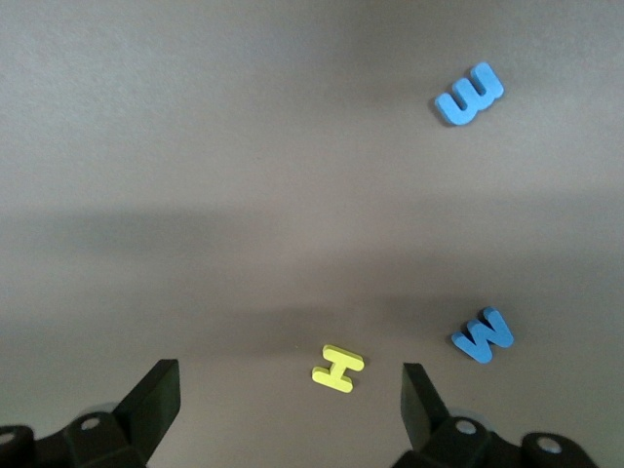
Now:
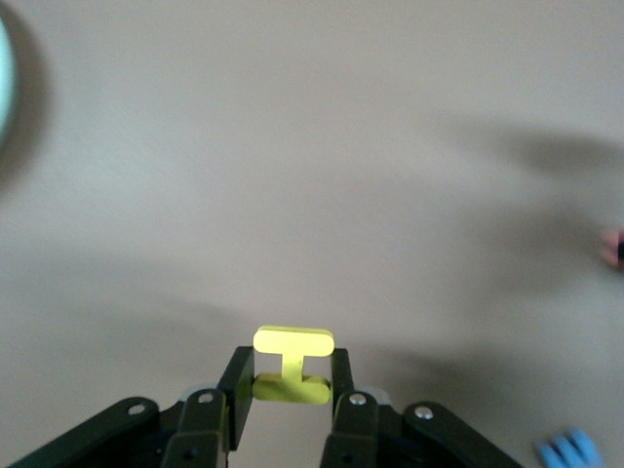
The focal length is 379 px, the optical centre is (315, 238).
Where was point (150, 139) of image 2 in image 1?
out of view
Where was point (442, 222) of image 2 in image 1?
out of view
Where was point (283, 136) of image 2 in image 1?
out of view
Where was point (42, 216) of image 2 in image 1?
out of view
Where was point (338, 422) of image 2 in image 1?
on the gripper
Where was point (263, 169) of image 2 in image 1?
out of view
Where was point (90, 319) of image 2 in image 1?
out of view
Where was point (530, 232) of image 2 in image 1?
out of view
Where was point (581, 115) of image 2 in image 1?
out of view
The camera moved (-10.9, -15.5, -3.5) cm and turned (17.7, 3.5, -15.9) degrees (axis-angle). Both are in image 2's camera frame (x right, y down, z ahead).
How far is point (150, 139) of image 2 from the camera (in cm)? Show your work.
In image 1: out of view, so can't triangulate
Estimated depth ≈ 29.0 cm
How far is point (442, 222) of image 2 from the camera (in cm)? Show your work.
In image 1: out of view, so can't triangulate
Estimated depth ≈ 29.6 cm
